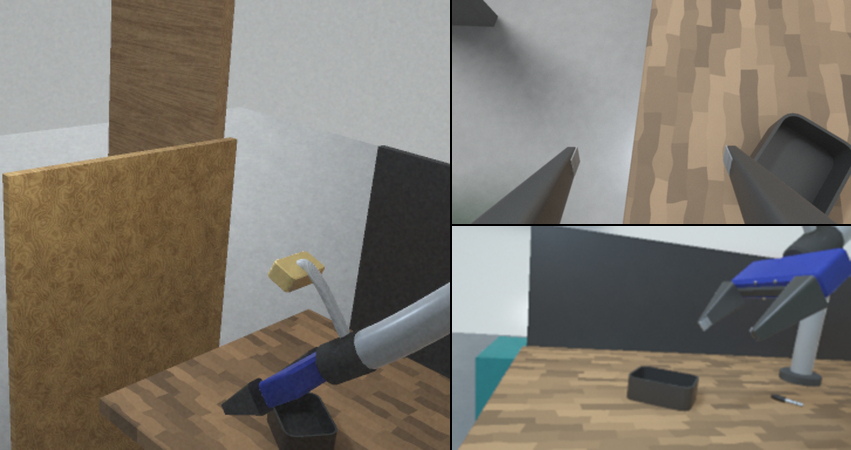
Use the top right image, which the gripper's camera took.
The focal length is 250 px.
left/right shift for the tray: 17.9 cm to the right
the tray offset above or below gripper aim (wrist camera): 8.0 cm down
